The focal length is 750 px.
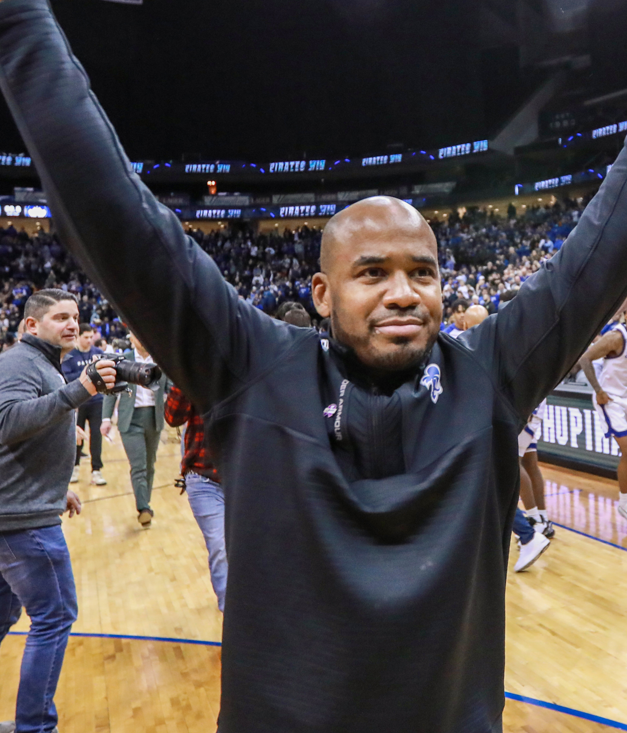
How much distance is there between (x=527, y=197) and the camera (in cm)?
2941

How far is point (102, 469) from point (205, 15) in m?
23.5

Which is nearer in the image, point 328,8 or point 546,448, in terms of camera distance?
point 546,448

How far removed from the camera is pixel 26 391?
129 inches

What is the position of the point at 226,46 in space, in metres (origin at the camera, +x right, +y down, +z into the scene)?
(-3.44, -12.70, 29.47)

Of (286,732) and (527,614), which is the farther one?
(527,614)

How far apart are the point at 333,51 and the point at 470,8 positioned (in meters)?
5.49

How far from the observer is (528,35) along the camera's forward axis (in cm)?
2714

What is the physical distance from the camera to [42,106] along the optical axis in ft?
3.53

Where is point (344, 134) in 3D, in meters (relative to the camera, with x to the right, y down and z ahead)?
(1.29, -9.75, 31.07)

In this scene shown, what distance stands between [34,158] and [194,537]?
6482 millimetres

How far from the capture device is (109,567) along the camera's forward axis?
6.37 metres

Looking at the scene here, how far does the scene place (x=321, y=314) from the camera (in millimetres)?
1398

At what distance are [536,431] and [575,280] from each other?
23.1 ft

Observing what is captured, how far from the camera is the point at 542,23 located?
26.5 metres

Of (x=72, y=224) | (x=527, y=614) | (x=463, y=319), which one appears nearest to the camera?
(x=72, y=224)

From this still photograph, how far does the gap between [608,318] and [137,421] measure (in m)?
6.39

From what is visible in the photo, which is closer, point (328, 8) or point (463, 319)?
point (463, 319)

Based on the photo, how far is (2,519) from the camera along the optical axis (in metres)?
3.27

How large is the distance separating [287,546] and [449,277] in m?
22.5

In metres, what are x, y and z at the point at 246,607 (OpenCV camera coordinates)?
(-0.10, 0.37, 1.20)

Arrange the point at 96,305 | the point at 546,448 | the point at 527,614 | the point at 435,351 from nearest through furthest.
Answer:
1. the point at 435,351
2. the point at 527,614
3. the point at 546,448
4. the point at 96,305

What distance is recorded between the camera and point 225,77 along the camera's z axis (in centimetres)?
3012
